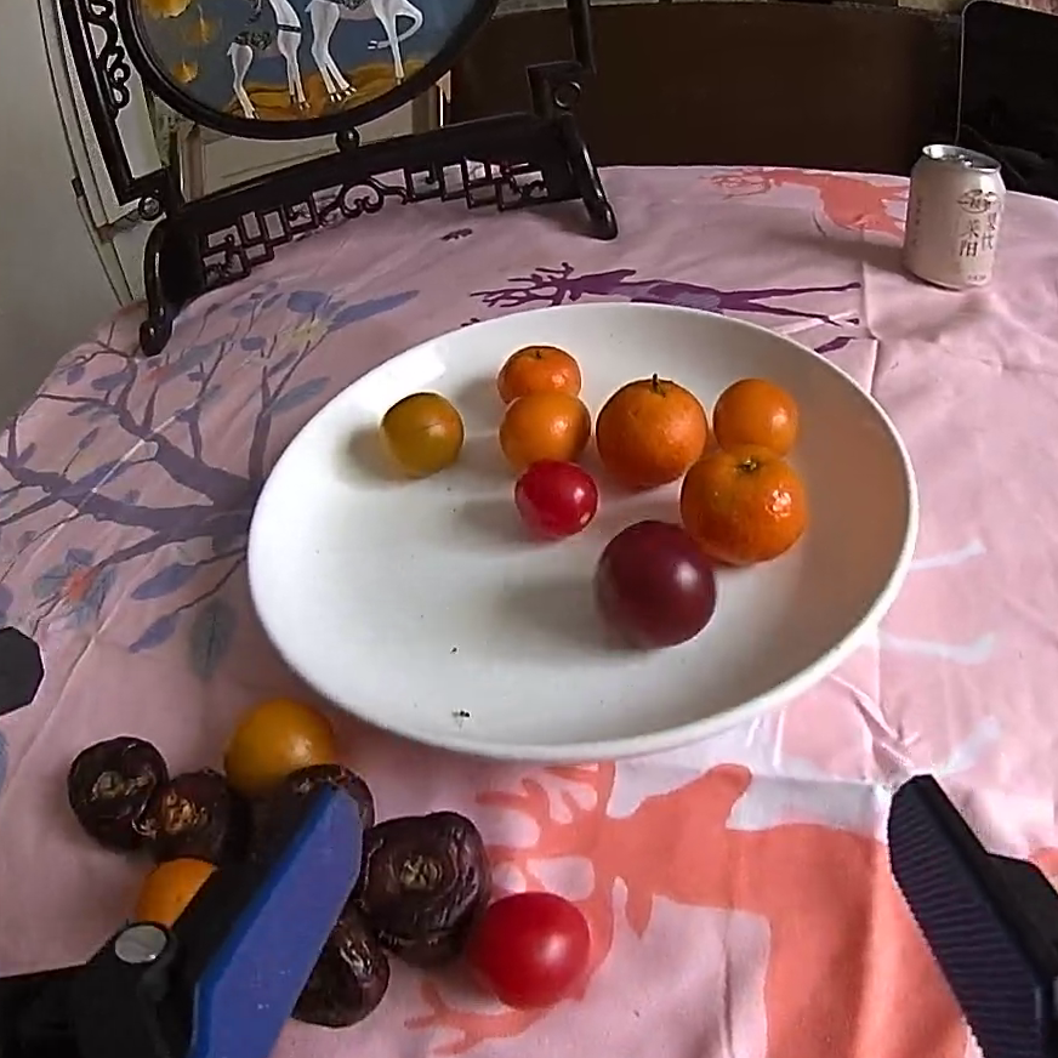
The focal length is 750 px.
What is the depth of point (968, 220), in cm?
39.9
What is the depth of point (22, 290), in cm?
97.2
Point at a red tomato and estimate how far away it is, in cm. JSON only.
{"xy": [530, 946], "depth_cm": 16.9}
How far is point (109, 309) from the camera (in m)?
1.203
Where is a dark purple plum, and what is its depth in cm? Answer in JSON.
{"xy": [655, 585], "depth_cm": 23.0}
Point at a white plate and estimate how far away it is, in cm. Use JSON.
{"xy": [350, 621], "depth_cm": 26.2}
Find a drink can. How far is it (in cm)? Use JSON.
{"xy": [954, 217], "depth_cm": 40.2}
